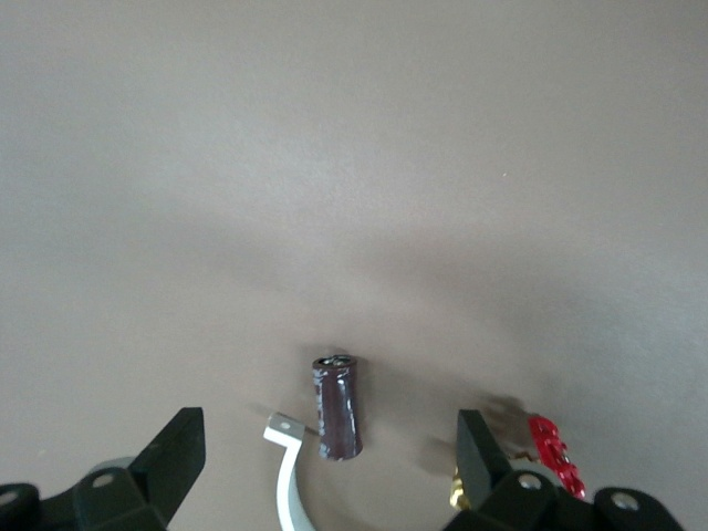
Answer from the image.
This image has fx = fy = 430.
**How far does the capacitor seen at (336, 406) lie from the point of view of this shot? Answer in a sentence.**
Along the camera's viewing axis, the capacitor seen at (336, 406) is 27.0 cm out.

**the camera and the point at (488, 241) less than 20 cm apart? (Y/N)**
N

**Estimate how far the point at (158, 210) lies from the point at (416, 345) in the physical scene. Answer in a sentence.**
The actual distance between the point at (416, 345) and the point at (158, 210) is close to 20.4 cm.

**Work out how far the point at (164, 476) is from the camera's viewpoint. Answer in a sentence.**
From the viewpoint of this photo, the point at (164, 476) is 12.1 cm away.

